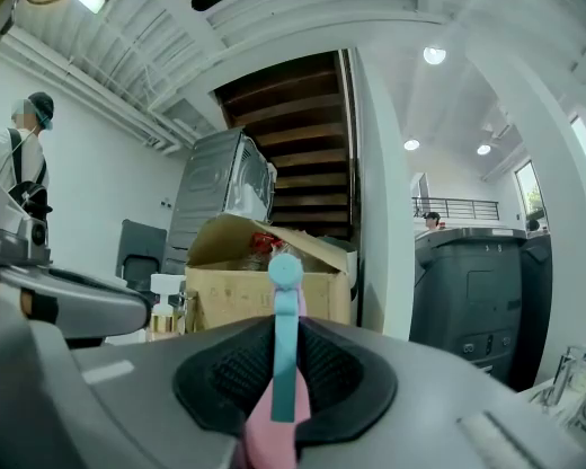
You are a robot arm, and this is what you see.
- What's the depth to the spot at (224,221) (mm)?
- ~591 mm.
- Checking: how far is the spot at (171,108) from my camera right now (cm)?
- ~151.6 cm.
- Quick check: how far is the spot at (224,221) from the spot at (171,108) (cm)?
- ~213.1 cm.
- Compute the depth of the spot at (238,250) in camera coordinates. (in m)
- ~0.851 m.
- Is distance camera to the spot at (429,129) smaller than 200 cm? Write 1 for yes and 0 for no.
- 0
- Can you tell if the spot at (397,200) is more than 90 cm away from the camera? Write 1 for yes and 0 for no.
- 0
